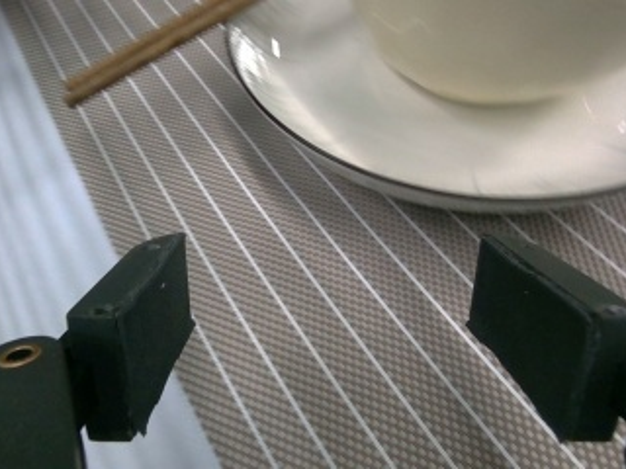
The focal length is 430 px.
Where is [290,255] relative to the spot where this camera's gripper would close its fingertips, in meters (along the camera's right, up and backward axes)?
(-0.012, 0.000, -0.029)

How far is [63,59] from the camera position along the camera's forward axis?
0.203 m

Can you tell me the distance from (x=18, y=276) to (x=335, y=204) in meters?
0.115

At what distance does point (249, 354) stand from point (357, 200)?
0.209ft

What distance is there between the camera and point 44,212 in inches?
6.23

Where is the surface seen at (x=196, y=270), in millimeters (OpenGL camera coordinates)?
(-39, -12, -141)

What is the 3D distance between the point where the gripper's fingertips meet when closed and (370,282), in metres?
0.027

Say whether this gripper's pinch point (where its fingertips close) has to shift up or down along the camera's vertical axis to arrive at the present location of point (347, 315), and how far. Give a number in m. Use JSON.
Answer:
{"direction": "down", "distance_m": 0.018}

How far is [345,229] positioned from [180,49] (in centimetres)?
12.6

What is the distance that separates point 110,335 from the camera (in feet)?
0.212

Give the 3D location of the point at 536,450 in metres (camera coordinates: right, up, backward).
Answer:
(0.057, -0.055, -0.110)

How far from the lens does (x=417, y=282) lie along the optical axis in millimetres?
134

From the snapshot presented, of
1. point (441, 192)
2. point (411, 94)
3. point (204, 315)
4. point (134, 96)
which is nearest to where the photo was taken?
point (441, 192)

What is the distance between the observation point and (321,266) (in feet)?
0.455

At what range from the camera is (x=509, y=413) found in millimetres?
114

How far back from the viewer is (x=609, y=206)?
0.142 m

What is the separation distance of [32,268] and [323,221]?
105 mm

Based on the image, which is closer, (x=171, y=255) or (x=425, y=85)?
(x=171, y=255)

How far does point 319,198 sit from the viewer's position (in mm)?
152

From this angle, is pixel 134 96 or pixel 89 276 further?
pixel 134 96

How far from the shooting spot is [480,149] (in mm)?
148

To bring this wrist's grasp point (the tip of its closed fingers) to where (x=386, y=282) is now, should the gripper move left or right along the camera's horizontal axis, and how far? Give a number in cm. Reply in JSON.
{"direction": "right", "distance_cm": 1.9}

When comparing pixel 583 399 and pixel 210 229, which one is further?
pixel 210 229

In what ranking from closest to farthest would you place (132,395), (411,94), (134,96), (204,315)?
1. (132,395)
2. (204,315)
3. (411,94)
4. (134,96)

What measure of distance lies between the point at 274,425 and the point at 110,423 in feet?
0.188

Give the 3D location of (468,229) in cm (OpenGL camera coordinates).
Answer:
(5.1, 0.2, -14.2)

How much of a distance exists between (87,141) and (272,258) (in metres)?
0.100
